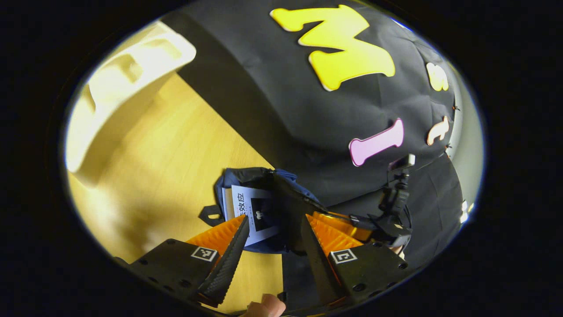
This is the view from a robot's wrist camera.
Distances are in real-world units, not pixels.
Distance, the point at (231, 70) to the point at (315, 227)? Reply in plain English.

I get 412 mm.

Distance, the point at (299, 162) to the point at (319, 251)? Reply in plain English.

I get 501 mm.

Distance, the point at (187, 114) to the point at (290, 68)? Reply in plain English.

I get 293 mm.

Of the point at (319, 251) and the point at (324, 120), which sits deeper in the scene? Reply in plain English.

The point at (324, 120).

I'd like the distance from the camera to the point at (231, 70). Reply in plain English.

About 277 mm.

